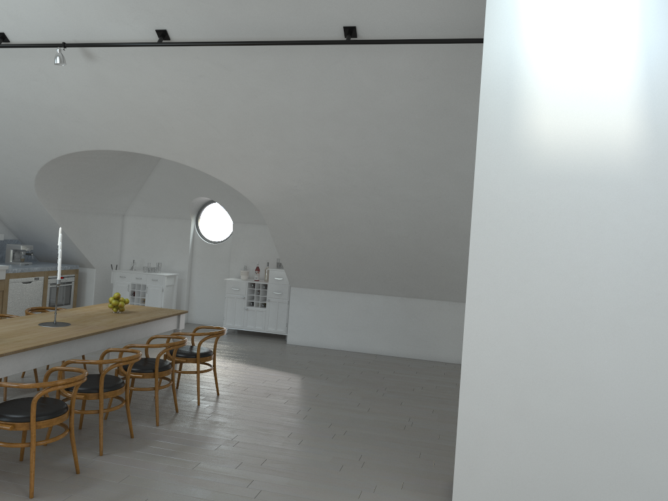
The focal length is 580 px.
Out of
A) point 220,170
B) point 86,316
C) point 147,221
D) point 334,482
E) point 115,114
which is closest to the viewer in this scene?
point 334,482

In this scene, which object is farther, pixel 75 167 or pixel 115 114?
pixel 75 167

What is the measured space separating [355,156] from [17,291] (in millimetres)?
5574

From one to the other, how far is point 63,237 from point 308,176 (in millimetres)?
4781

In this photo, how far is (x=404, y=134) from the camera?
6128 mm

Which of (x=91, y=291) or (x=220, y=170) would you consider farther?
(x=91, y=291)

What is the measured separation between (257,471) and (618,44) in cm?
373

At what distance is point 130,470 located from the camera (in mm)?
4122

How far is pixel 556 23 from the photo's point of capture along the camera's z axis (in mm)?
3511

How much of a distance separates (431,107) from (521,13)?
2219 mm

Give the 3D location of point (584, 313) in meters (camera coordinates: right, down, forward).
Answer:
(1.49, 0.48, 3.44)

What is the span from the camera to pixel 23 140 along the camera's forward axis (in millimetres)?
7512

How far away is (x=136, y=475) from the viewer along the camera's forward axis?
4.03 m

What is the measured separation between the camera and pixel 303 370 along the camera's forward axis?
7.50 m

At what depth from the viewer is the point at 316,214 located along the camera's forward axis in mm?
7547

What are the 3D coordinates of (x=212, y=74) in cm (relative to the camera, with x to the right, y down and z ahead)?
(-126, -164, 599)

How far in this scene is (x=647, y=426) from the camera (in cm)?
335

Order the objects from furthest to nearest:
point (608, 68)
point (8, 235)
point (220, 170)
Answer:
point (8, 235), point (220, 170), point (608, 68)

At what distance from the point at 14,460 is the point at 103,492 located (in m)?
0.89

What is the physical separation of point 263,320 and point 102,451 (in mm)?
5211

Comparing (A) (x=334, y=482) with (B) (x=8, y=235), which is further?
(B) (x=8, y=235)

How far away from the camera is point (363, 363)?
26.8ft

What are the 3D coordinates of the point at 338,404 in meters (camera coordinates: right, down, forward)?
(0.05, 1.80, 6.09)
